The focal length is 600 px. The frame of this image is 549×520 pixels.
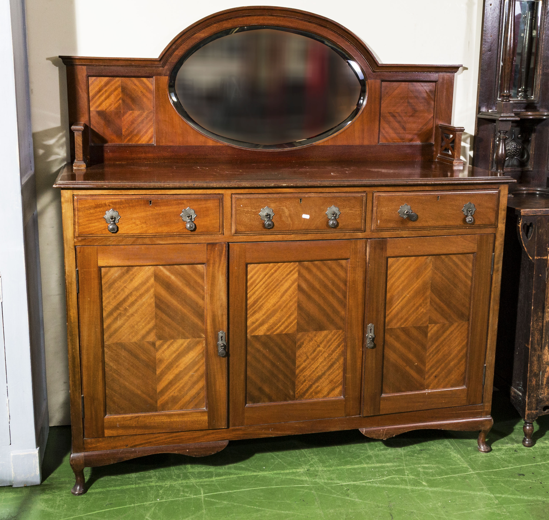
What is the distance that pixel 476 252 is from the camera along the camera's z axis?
8.69ft

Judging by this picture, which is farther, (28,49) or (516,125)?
(516,125)

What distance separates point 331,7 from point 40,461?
2460mm

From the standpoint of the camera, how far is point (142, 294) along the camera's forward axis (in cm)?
241

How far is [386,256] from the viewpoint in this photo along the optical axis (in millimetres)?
2570

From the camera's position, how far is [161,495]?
2500mm

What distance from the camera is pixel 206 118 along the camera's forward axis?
2844mm

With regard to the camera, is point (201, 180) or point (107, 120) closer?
point (201, 180)

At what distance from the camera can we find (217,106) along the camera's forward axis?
111 inches

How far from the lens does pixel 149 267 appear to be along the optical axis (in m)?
2.39

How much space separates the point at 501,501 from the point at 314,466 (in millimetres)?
789

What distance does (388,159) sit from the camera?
10.1 ft

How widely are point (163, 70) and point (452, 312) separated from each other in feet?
5.63

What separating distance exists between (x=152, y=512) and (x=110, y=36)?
2.06m

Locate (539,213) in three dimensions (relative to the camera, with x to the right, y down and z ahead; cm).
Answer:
(117, -21, 266)

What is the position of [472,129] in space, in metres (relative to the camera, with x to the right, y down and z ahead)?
(1.05, -0.69, 3.21)

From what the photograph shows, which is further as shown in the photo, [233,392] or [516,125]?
[516,125]

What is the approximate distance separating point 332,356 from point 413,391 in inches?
16.8

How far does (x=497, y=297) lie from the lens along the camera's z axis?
8.94 feet

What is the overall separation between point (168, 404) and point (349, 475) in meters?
0.85

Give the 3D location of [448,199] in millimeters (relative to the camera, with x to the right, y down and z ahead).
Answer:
(735, -255, 2557)
